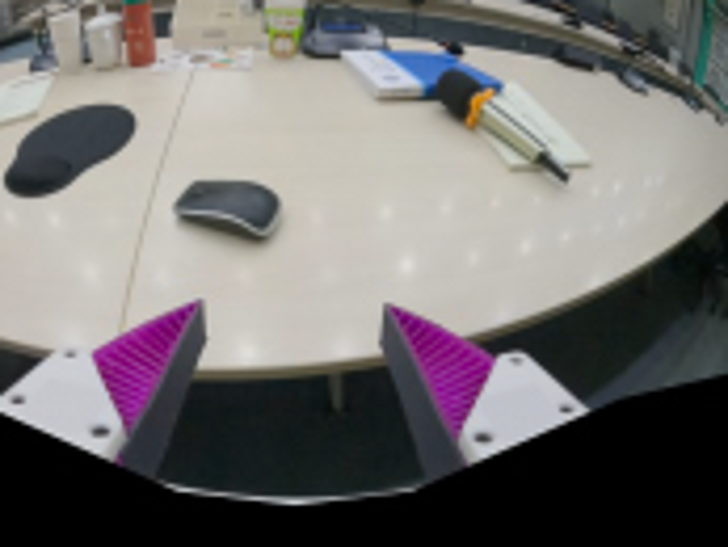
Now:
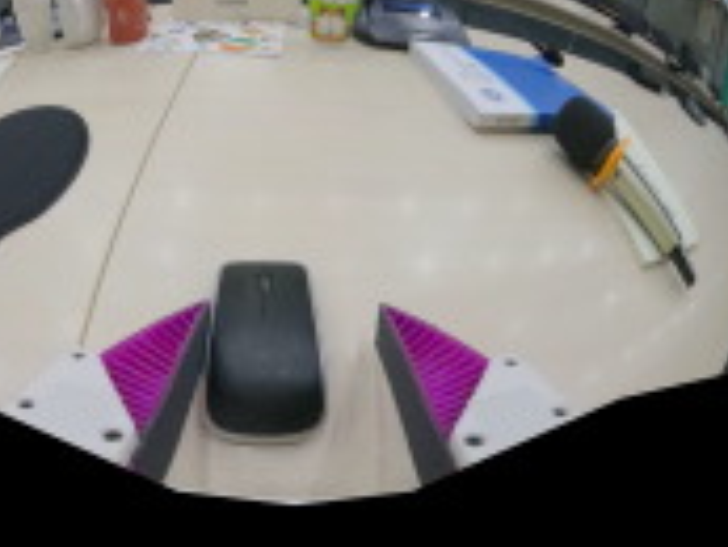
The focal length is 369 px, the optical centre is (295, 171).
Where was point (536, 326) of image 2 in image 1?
[404, 188]
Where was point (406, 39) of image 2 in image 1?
[338, 51]
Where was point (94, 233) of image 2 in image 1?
[150, 159]
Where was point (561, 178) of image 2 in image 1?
[441, 124]
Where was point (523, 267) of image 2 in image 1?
[398, 163]
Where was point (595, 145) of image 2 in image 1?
[464, 97]
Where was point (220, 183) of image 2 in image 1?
[220, 133]
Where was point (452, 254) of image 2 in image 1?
[350, 157]
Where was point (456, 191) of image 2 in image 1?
[357, 130]
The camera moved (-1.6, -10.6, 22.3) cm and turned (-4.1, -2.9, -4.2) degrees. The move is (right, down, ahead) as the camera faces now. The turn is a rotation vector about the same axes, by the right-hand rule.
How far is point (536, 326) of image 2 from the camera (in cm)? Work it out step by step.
Same point in image 1: (404, 188)
Lens distortion: too large to triangulate
Depth by eye ~ 19.6 cm
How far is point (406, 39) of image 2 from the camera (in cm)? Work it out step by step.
Same point in image 1: (338, 51)
Lens distortion: too large to triangulate
Depth by eye ~ 51.6 cm
